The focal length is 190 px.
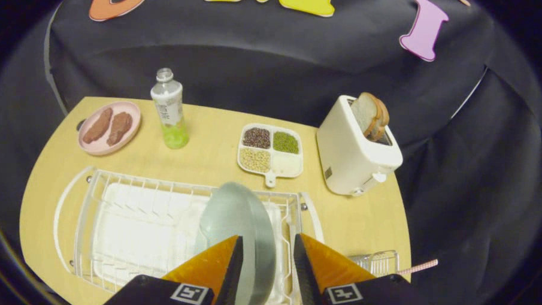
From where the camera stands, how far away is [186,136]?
1.455 feet

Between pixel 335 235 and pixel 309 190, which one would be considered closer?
pixel 335 235

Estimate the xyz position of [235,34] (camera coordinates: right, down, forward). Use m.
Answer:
(-0.097, -0.379, 0.433)

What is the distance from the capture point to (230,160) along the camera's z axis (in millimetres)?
466

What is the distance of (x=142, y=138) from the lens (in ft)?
1.437

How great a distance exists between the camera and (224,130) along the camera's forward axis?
1.744 feet

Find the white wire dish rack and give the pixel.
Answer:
[145,183]

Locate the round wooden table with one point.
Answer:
[356,225]

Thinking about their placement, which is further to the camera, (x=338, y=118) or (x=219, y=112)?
(x=219, y=112)

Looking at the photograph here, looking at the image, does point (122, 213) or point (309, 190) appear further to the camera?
point (309, 190)

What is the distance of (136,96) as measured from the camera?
555 mm

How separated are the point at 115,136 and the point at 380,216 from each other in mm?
773

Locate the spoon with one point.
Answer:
[424,266]

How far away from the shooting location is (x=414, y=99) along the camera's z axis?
1.849ft

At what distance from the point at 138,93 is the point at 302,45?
1.907ft

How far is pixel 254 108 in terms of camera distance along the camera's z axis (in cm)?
65.6

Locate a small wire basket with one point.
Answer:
(379, 259)

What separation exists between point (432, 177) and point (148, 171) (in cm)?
108.9

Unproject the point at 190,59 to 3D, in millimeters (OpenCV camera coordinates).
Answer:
(-243, -329, 482)

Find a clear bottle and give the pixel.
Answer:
(169, 110)

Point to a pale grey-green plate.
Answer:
(235,211)

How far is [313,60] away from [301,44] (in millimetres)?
69

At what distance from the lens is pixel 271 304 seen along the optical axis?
24.2cm
